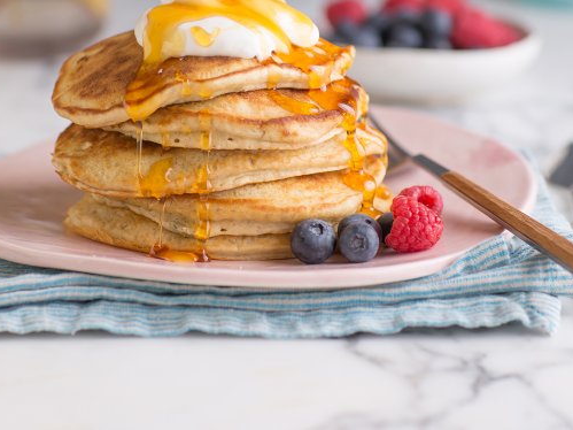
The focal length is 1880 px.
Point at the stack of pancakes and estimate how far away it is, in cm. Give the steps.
Position in the image: (211, 150)
Opposite edges: (55, 147), (384, 152)
Size in pixels = √((384 − 55)² + (152 − 147)²) = 329 px
True size ≈ 11.2 cm
Depth = focal length × true size ÷ size in pixels = 1880 × 11.2 ÷ 329 = 64.0 cm
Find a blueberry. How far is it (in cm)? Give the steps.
Position in the image: (358, 35)
Opposite edges: (335, 28), (381, 41)
Size in pixels = √((381 − 335)² + (41 − 28)²) = 48 px
True size ≈ 2.2 cm
Depth = focal length × true size ÷ size in pixels = 1880 × 2.2 ÷ 48 = 86.2 cm
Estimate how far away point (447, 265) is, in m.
0.64
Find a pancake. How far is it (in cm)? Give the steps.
Position in the image: (191, 164)
Opposite edges: (55, 167), (384, 153)
Size in pixels = √((384 − 55)² + (167 − 153)²) = 329 px
True size ≈ 11.2 cm
Depth = focal length × true size ÷ size in pixels = 1880 × 11.2 ÷ 329 = 64.0 cm
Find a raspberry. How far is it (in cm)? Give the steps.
Position in the image: (481, 31)
Opposite edges: (453, 28), (519, 36)
Size in pixels = √((519 − 453)² + (36 − 28)²) = 66 px
True size ≈ 3.0 cm
Depth = focal length × true size ÷ size in pixels = 1880 × 3.0 ÷ 66 = 85.5 cm
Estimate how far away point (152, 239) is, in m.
0.64
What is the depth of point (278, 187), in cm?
64.2
